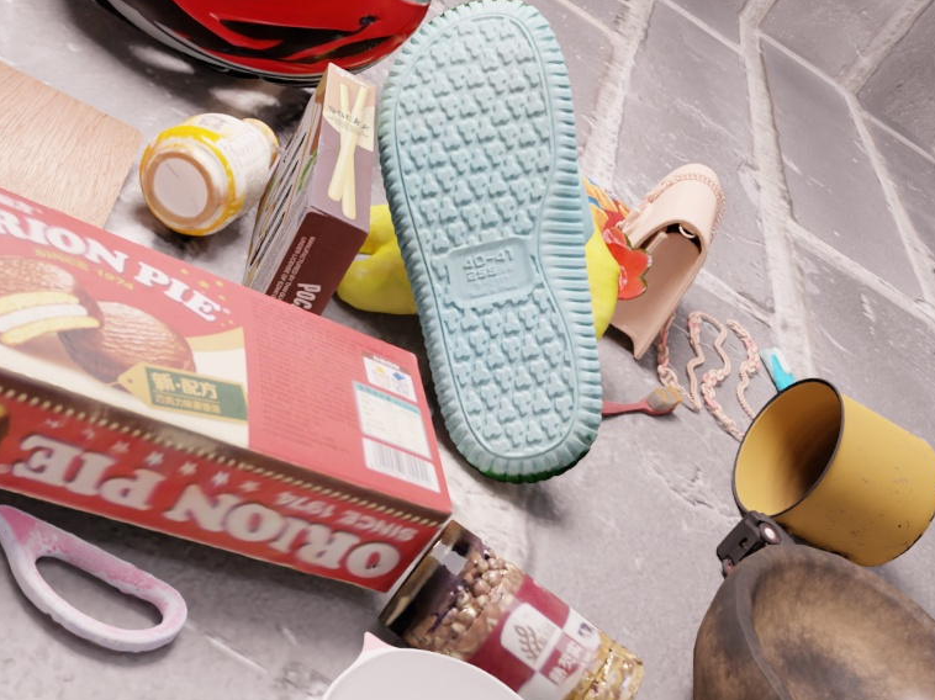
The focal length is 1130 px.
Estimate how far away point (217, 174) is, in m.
0.640
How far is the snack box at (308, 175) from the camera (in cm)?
63.9
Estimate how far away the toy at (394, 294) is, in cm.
72.8
